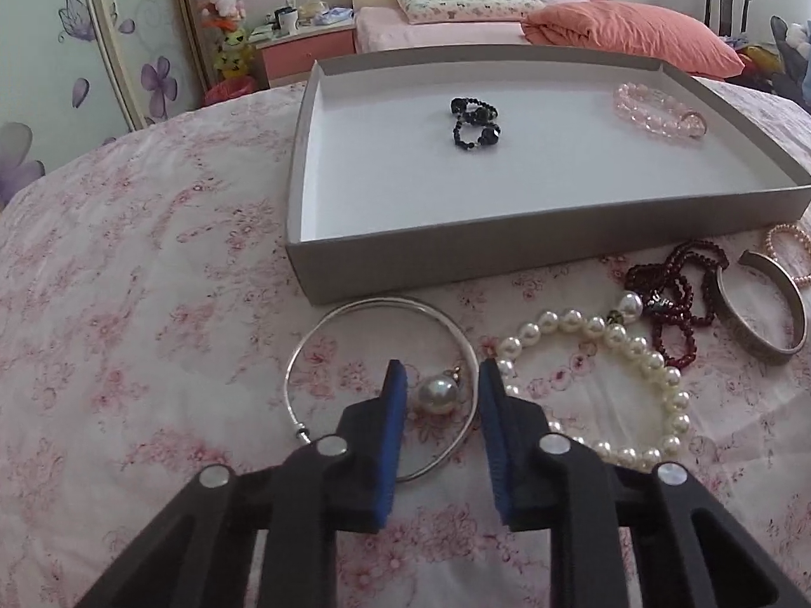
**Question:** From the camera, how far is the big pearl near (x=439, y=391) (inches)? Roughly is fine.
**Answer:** 5 inches

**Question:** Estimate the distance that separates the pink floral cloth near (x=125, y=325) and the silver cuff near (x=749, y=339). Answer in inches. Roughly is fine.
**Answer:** 12 inches

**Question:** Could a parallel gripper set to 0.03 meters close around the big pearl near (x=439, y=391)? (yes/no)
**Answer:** Yes

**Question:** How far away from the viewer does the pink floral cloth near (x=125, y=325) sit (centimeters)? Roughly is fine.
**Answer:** 14 centimeters

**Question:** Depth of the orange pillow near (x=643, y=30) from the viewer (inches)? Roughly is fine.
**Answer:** 36 inches

